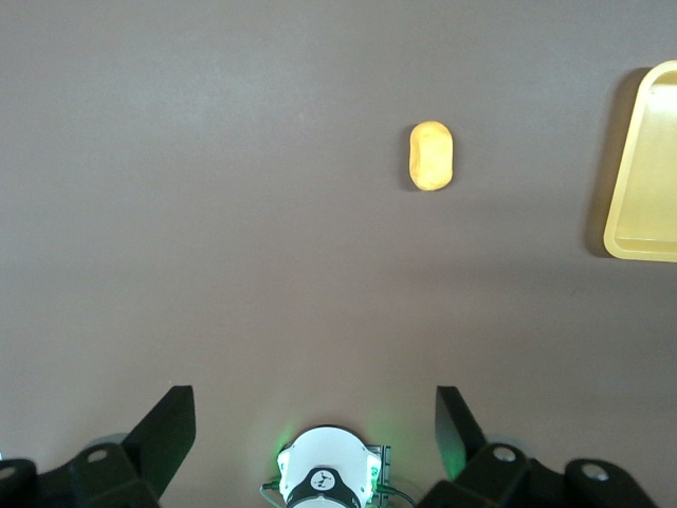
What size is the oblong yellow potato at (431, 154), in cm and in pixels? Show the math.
Physical span: about 9.2 cm
Edges: (431, 121), (431, 189)
Span in the image = 189 - 121 = 68 px
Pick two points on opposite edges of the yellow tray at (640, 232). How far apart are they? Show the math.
Physical span: about 23.6 cm
Edges: (640, 85), (640, 258)
Span in the image = 258 - 85 = 173 px
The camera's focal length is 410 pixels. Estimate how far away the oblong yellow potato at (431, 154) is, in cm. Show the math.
Depth = focal length * physical span / span in the image = 410 * 9.2 / 68 = 55.5 cm
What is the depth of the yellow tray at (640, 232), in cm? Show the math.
Depth = focal length * physical span / span in the image = 410 * 23.6 / 173 = 55.9 cm
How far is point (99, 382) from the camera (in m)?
0.737
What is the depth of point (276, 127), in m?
0.591
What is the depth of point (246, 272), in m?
0.656
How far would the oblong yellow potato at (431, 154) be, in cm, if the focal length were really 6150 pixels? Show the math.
Depth = focal length * physical span / span in the image = 6150 * 9.2 / 68 = 832.1 cm
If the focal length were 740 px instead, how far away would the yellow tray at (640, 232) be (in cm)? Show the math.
Depth = focal length * physical span / span in the image = 740 * 23.6 / 173 = 100.9 cm
